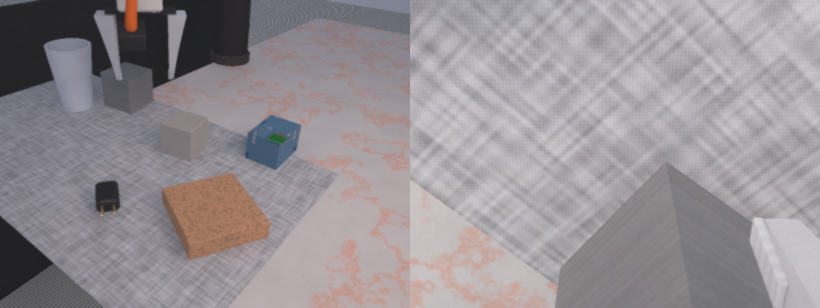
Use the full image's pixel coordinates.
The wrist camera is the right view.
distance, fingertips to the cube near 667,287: 5.3cm
